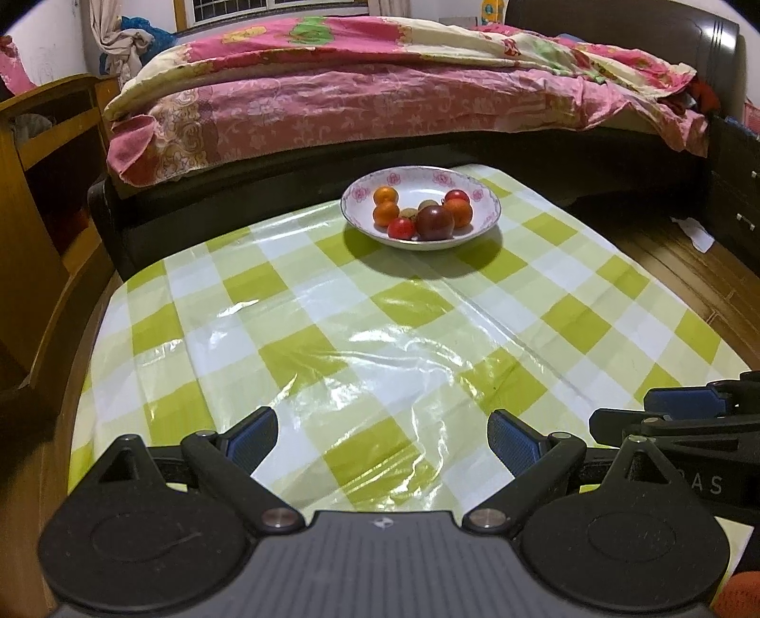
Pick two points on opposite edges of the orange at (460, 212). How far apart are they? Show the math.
True span ≈ 3.2 cm
Edges: (452, 198), (467, 224)
Apparent span = √((467 - 452)² + (224 - 198)²) = 30 px
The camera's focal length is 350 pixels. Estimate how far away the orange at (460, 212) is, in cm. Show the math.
Depth = focal length · true span / apparent span = 350 · 3.2 / 30 = 37.3 cm
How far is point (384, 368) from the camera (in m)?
0.27
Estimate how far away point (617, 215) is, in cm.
95.8
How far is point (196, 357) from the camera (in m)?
0.27
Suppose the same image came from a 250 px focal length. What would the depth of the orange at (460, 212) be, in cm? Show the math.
Depth = focal length · true span / apparent span = 250 · 3.2 / 30 = 26.7 cm
